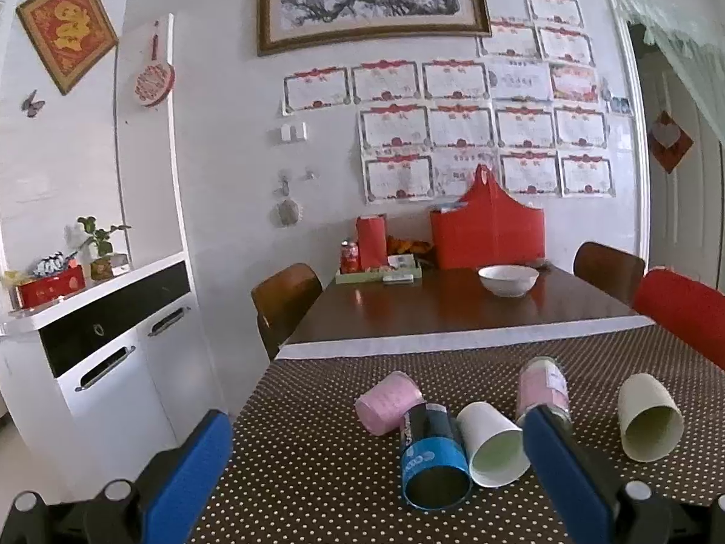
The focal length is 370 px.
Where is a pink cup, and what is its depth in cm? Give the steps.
Pixel: (380, 410)
Opposite edges: (362, 424), (415, 383)
Apparent size = √((415 - 362)² + (424 - 383)²) = 67 px
Actual size ≈ 8.5 cm
Depth = focal length × actual size / apparent size = 370 × 8.5 / 67 = 46.9 cm
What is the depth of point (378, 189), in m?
1.447
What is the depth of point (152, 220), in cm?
148.3
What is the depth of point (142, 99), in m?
1.262
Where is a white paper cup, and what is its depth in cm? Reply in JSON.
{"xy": [498, 462], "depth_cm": 35.9}
